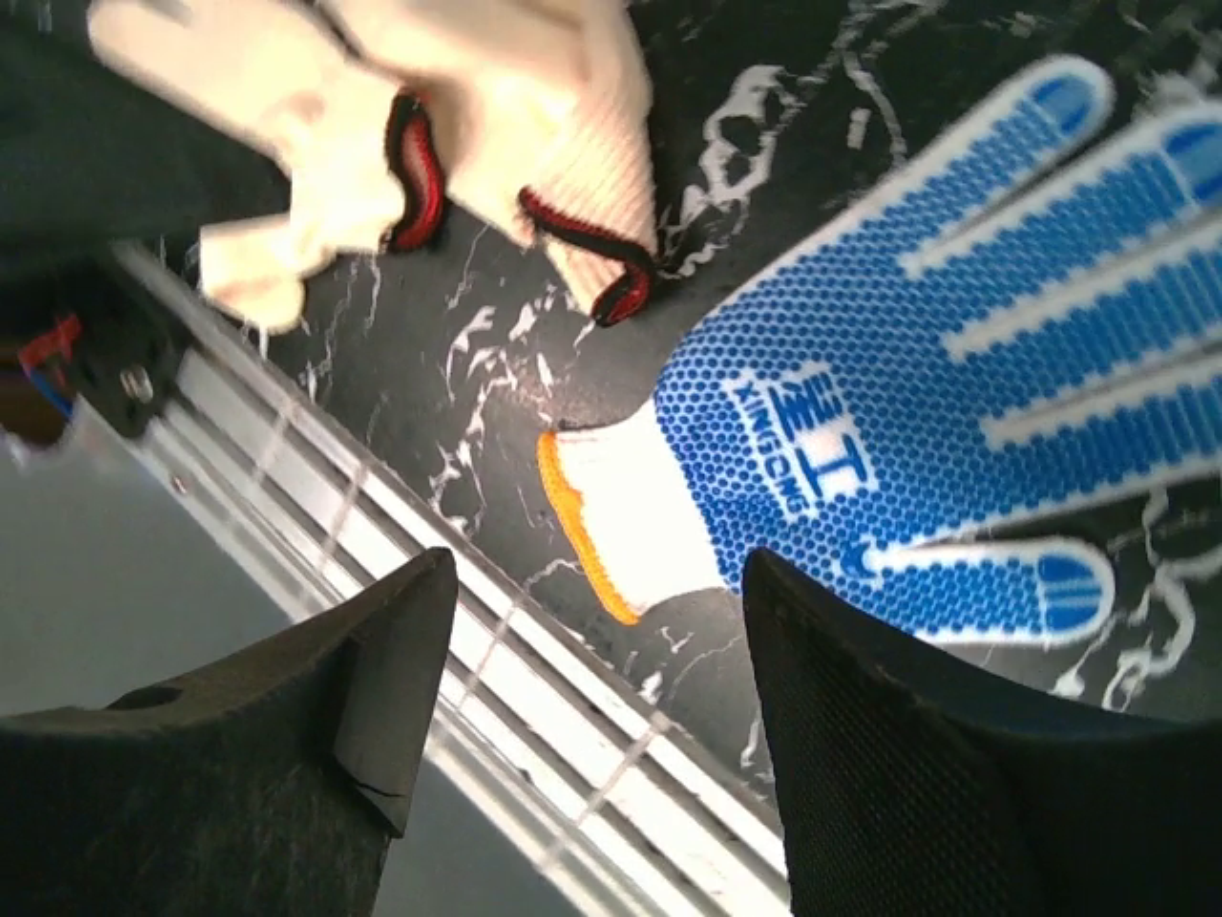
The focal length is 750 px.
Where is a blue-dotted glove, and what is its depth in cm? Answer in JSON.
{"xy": [986, 354], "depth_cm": 21.2}
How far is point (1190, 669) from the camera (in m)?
0.207
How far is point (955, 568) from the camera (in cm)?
22.4
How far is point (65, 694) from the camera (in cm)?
43.7
